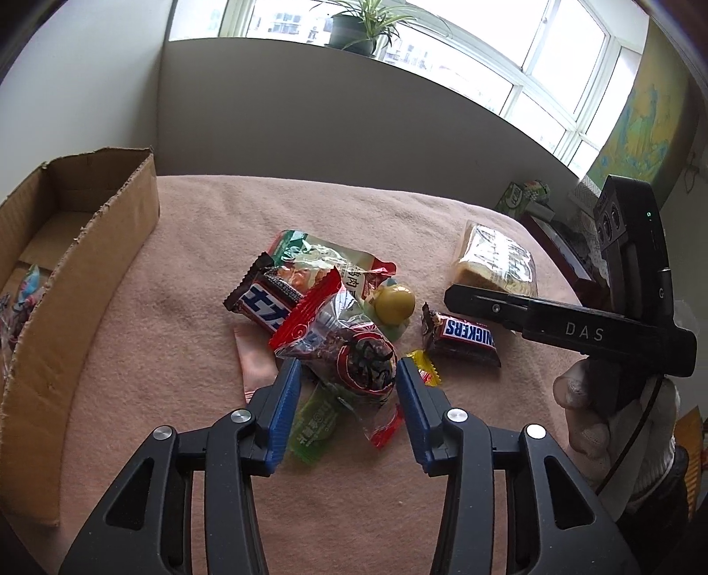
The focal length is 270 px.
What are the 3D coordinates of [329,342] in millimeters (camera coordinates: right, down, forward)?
(-9, 22, 123)

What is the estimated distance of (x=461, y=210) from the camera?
0.357m

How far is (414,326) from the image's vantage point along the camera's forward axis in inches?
7.81

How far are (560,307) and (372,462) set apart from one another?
0.123 meters

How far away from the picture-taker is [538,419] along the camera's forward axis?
0.546 ft

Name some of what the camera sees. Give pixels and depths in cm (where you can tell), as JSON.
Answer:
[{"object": "cardboard box", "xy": [84, 283]}, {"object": "clear red-edged candy bag", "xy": [350, 350]}, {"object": "small yellow candy", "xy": [425, 372]}, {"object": "dark chocolate bar", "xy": [266, 305], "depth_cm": 14.8}, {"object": "pink blanket", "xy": [186, 336], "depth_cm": 14.1}, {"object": "green sachet", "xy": [314, 425], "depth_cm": 12.6}]

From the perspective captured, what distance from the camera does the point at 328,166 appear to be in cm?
67.4

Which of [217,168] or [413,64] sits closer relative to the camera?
[217,168]

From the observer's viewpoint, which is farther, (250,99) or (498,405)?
(250,99)

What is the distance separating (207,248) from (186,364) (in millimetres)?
94

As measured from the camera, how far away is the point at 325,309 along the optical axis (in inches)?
5.23

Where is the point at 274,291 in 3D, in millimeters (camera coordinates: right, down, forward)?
(-42, -1, 150)

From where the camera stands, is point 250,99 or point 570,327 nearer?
point 570,327

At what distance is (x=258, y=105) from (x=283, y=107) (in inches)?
2.44

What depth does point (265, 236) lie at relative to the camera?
212mm

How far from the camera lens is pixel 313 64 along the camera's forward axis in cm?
45.5

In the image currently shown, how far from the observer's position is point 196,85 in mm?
420

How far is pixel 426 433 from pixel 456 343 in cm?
11.8
